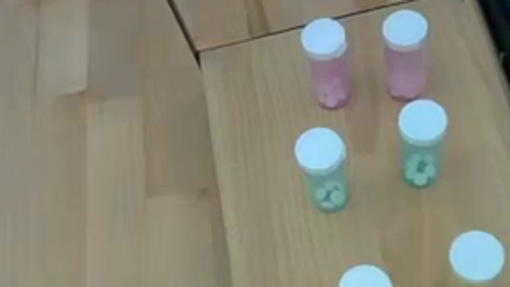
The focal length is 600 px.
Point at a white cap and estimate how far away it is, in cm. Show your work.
Position in the image: (477, 250)
Opposite edges: (449, 256), (503, 256)
Span in pixels = 503 − 449 = 54 px
True span ≈ 2.6 cm
Distance = focal length × true span / span in pixels = 600 × 2.6 / 54 = 28.9 cm
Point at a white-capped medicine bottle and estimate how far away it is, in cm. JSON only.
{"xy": [321, 152], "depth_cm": 32.8}
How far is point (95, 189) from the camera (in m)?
0.462
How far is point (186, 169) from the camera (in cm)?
46.0
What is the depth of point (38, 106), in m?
0.502
